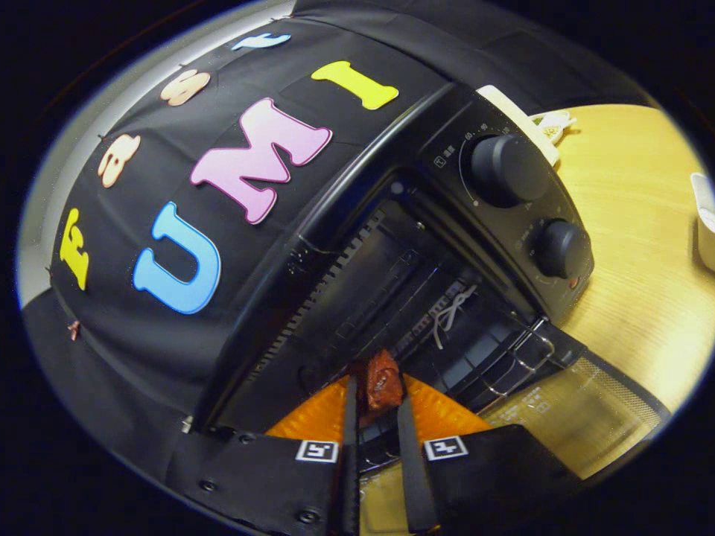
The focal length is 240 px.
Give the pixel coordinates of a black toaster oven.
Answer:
(407, 223)

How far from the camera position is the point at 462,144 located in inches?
3.28

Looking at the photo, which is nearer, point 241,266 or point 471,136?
point 471,136

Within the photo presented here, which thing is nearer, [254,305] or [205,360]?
[254,305]

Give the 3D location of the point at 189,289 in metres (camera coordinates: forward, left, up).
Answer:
(0.614, 0.513, -0.067)

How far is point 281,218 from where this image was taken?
628mm

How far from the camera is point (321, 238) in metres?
0.087

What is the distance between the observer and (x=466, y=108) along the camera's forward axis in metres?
0.078

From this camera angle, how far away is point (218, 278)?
62.7cm

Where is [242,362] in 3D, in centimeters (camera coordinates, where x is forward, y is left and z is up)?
(10.1, 5.7, -5.2)

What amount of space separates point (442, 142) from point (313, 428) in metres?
0.142

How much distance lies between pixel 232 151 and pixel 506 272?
29.14 inches

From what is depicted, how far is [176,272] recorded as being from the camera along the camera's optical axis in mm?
598

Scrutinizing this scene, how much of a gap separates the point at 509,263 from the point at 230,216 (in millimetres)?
677

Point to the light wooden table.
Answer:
[638,246]

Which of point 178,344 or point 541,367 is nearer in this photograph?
point 541,367

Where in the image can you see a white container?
[709, 231]

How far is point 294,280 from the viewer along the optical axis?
9.1 centimetres

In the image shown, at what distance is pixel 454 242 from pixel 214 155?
29.35 inches

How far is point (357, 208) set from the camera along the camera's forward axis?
3.37 inches
